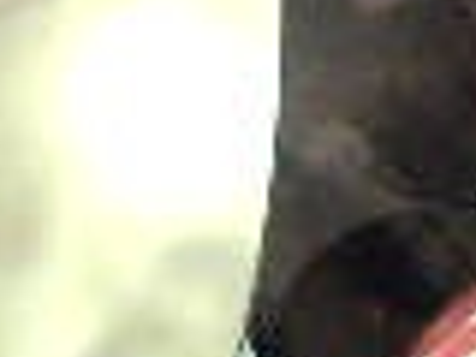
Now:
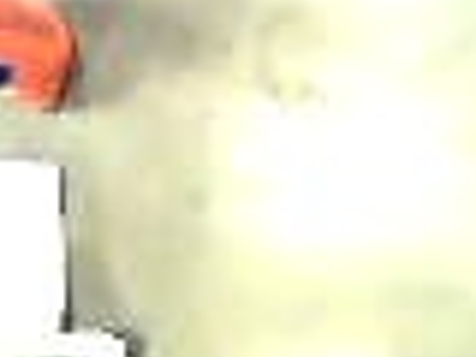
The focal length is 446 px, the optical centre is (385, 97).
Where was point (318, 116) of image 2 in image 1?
out of view
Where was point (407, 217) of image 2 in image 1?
[99, 24]
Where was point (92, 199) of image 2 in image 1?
out of view
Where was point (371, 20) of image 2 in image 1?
out of view
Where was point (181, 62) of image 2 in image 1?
out of view
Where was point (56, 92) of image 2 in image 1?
out of view
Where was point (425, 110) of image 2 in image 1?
out of view
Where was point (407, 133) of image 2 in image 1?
out of view
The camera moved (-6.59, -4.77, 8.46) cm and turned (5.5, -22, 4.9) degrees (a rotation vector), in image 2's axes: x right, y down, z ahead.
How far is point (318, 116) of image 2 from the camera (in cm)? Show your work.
Same point in image 1: out of view, so can't triangulate
Estimated depth ≈ 16.8 cm
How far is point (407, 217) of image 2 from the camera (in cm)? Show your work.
Same point in image 1: (99, 24)
Lens distortion: too large to triangulate
Estimated depth ≈ 15.0 cm
